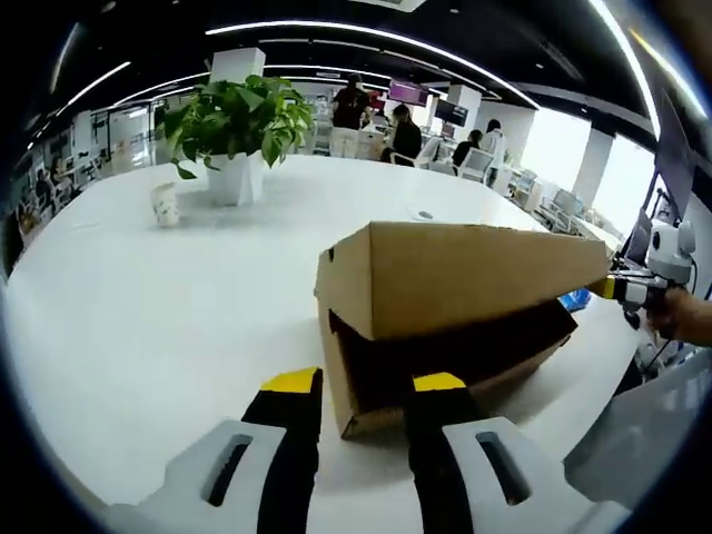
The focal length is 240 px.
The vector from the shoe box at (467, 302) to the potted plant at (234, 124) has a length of 46.1 centimetres.
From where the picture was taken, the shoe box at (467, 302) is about 8.6 centimetres away.
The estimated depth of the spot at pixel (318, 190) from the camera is 61.3 centimetres.
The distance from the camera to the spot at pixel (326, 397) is 19.7 centimetres.
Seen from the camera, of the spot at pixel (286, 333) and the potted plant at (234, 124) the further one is the potted plant at (234, 124).
